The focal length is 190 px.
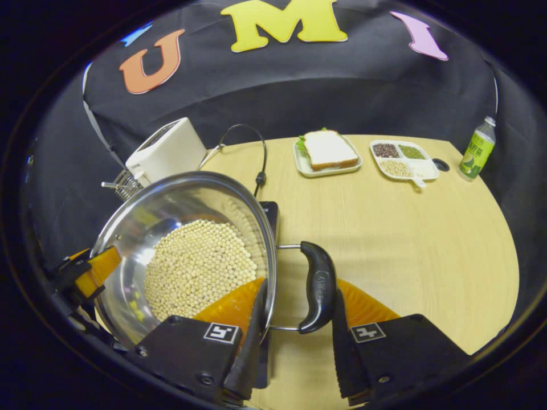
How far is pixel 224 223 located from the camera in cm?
23.3

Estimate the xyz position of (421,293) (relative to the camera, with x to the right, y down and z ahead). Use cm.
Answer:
(22.5, 15.8, 18.2)

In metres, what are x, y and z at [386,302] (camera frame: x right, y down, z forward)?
(0.164, 0.165, 0.197)

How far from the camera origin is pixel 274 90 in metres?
0.488

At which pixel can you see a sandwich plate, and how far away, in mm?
(327, 151), 386 mm

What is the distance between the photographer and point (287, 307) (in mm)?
229

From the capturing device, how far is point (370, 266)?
24.4 centimetres

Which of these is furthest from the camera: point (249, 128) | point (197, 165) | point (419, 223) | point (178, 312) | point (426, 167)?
point (249, 128)

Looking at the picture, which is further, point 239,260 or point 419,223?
point 419,223

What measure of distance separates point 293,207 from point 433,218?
286 mm

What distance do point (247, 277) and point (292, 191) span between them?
0.806 ft

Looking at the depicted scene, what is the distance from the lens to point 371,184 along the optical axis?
347 mm

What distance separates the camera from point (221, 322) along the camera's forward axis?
2.96 inches

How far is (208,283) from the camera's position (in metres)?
0.185

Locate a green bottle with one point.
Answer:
[476, 149]

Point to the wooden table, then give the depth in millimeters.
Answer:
(411,239), 247 millimeters

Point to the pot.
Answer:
(131, 263)

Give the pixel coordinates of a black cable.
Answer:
(261, 180)

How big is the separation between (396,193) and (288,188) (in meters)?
0.233

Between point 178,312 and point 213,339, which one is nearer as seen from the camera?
point 213,339

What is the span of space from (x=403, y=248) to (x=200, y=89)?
75.0cm

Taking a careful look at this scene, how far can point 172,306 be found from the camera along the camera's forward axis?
166 mm
